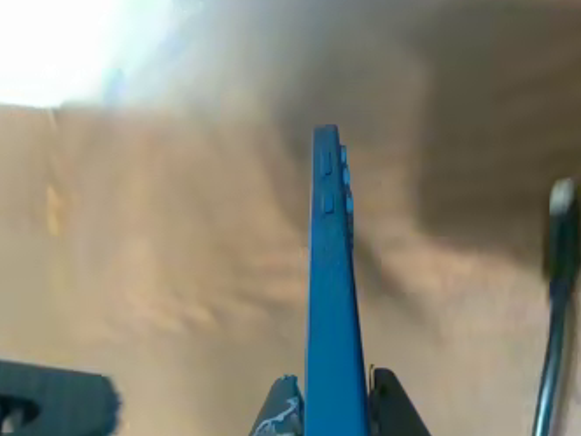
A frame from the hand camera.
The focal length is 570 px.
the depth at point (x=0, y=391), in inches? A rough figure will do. 5 inches
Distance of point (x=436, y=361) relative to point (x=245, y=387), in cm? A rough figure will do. 16 centimeters
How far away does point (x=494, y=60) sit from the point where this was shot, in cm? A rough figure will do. 19 centimeters
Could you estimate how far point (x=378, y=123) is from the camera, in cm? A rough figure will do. 24 centimeters
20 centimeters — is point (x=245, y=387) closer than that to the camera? no
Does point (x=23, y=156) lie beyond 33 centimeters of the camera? yes
